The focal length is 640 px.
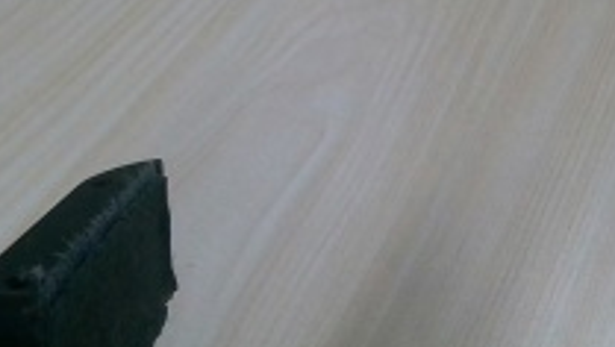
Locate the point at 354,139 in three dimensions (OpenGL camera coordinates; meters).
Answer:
(0.016, 0.011, -0.211)

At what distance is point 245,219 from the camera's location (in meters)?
0.197

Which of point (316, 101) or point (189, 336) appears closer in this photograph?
point (189, 336)

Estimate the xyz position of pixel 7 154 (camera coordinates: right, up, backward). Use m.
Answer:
(-0.093, 0.006, -0.207)

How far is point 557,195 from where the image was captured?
20.1 centimetres

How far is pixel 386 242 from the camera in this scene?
7.59 inches

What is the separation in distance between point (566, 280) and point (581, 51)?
3.64 inches

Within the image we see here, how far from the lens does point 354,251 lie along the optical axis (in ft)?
0.628

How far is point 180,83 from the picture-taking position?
0.726 feet

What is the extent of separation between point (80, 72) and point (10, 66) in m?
0.024

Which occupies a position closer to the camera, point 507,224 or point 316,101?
point 507,224

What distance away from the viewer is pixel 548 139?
0.692 ft

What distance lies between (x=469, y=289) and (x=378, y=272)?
0.027 metres

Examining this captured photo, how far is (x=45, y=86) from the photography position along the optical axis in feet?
0.723

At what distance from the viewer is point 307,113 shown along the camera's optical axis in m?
0.216

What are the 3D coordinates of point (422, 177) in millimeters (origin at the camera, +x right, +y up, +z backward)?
(37, -1, -204)

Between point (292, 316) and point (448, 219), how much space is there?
0.185 ft

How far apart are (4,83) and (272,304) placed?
0.391 ft

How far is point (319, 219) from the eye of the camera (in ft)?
0.645

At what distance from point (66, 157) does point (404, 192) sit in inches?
4.22

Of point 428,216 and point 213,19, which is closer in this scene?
point 428,216
